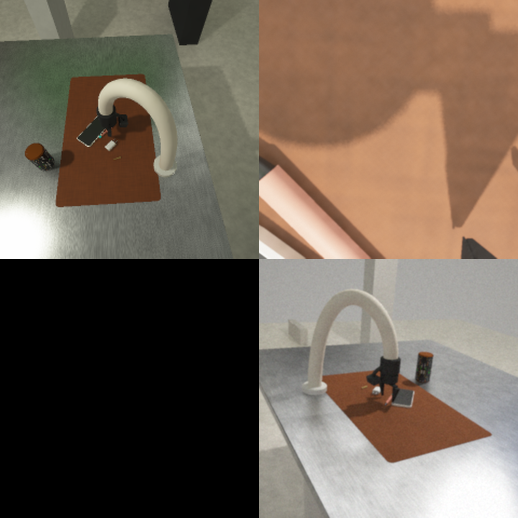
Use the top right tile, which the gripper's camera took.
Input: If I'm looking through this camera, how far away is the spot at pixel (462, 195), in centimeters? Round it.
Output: 8 cm
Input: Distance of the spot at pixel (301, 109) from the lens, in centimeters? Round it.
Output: 8 cm
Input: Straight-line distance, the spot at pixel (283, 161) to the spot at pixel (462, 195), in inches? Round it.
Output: 2 in
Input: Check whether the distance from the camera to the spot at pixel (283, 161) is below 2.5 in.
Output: no
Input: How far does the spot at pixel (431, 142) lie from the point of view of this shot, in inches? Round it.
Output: 3 in
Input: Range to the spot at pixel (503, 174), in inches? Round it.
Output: 3 in
